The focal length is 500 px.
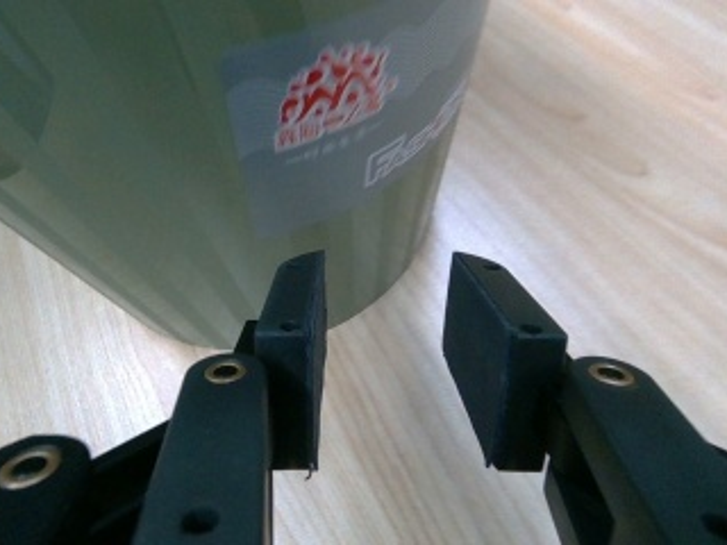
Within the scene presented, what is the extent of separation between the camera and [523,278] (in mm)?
207

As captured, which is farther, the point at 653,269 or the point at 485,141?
the point at 485,141

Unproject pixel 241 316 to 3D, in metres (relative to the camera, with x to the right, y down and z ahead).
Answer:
(-0.041, 0.015, 0.165)

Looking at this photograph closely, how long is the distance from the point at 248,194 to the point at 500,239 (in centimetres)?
13.4

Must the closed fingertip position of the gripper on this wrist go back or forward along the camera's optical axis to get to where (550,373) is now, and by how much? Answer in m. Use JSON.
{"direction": "back", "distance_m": 0.037}

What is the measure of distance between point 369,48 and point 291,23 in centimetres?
1.8

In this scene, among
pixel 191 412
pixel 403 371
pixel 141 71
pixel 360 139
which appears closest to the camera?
pixel 191 412

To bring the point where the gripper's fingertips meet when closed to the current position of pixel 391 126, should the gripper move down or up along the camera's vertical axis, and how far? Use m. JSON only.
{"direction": "up", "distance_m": 0.042}

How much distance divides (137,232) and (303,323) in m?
0.065

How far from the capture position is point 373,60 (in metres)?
0.099

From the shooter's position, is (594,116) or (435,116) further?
(594,116)

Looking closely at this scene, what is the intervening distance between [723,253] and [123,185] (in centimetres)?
22.4

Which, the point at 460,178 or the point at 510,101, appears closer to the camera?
the point at 460,178

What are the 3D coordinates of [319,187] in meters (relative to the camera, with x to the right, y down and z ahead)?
(-0.011, -0.021, 0.123)

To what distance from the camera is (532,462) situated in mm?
81

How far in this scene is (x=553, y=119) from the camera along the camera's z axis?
0.252 meters

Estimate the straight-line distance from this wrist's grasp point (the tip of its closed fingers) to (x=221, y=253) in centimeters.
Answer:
4.7

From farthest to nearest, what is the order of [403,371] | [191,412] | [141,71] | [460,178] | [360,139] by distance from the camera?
[460,178] → [403,371] → [360,139] → [141,71] → [191,412]

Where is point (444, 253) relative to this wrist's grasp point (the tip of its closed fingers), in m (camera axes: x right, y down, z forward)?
(0.031, -0.015, 0.102)

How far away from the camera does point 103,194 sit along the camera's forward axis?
0.341 feet

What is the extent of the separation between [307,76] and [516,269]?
5.57 inches

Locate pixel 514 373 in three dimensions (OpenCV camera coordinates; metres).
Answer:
(0.023, 0.015, 0.076)

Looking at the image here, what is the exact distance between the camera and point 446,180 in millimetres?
235

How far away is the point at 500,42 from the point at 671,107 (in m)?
0.096

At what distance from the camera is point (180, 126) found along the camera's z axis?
0.092 m

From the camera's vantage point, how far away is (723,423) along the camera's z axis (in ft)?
0.571

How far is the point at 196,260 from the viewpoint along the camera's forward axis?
0.433 feet
